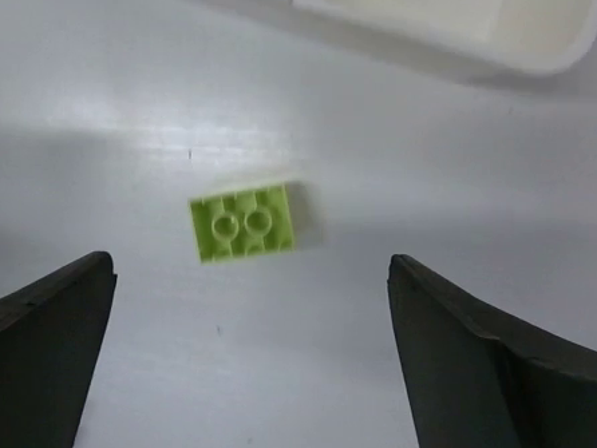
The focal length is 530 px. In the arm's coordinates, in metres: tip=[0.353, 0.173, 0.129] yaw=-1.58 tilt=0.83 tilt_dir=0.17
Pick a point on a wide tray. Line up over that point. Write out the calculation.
Wide tray: at (431, 35)
Going straight down, the gripper lands at: (303, 222)
Error right in the picture ≈ 0.051 m
Error up in the picture ≈ 0.069 m
Picture right, in the arm's axes = (cos(yaw), sin(yaw)) = (cos(-1.58), sin(-1.58)) = (-0.009, -1.000)
Picture up, in the arm's axes = (-sin(yaw), cos(yaw)) = (1.000, -0.009)
Move = error right × picture right + error up × picture up = 0.051 × (-0.009, -1.000) + 0.069 × (1.000, -0.009) = (0.069, -0.052) m
Goal = tip + move = (0.353, 0.173) + (0.069, -0.052) = (0.422, 0.121) m
Distance to move = √(0.069² + (-0.052)²) = 0.086 m
Lined up before moving (within 0.02 m)? 0.086 ≥ 0.02, so no
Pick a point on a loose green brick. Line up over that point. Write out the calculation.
Loose green brick: at (246, 221)
Going straight down, the gripper lands at: (303, 222)
Error right in the picture ≈ -0.024 m
Error up in the picture ≈ 0.003 m
Picture right, in the arm's axes = (cos(yaw), sin(yaw)) = (cos(-1.58), sin(-1.58)) = (-0.009, -1.000)
Picture up, in the arm's axes = (-sin(yaw), cos(yaw)) = (1.000, -0.009)
Move = error right × picture right + error up × picture up = -0.024 × (-0.009, -1.000) + 0.003 × (1.000, -0.009) = (0.003, 0.024) m
Goal = tip + move = (0.353, 0.173) + (0.003, 0.024) = (0.356, 0.197) m
Distance to move = √(0.003² + 0.024²) = 0.024 m
Lined up before moving (within 0.02 m)? 0.024 ≥ 0.02, so no
